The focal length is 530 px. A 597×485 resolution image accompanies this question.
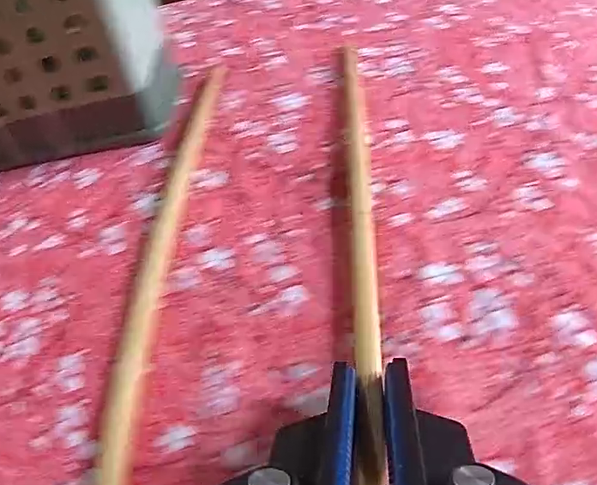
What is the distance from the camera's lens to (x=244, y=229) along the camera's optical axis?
173 millimetres

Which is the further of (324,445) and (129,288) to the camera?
(129,288)

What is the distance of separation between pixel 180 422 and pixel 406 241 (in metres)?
0.084

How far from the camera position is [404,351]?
13.4 cm

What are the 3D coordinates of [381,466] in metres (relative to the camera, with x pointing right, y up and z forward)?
(0.018, -0.051, 0.112)

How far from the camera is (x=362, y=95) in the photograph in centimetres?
21.2

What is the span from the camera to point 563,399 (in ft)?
0.382

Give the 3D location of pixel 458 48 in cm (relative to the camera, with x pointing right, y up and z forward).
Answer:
(7.3, 9.2, 22.9)

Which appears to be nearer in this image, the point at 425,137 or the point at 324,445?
the point at 324,445

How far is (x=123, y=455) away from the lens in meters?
0.125

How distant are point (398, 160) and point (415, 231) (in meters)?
0.035

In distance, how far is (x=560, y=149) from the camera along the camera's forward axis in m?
0.176

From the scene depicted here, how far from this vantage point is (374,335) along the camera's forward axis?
0.134 meters

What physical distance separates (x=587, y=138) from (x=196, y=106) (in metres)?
0.162

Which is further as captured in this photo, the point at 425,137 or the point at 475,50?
the point at 475,50

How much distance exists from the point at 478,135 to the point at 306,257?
0.269 ft

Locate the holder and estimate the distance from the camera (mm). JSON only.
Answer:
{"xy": [11, 5], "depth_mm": 164}

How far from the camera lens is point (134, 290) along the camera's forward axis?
16.3cm
